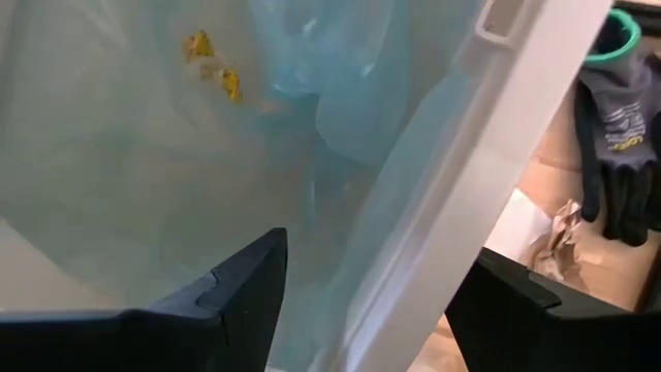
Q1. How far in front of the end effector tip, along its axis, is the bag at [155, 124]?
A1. ~12.6 cm

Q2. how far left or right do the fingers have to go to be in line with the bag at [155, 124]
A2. 12.7 cm left

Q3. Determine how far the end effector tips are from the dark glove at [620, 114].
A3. ~35.3 cm

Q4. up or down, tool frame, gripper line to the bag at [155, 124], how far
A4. 1.7 cm up

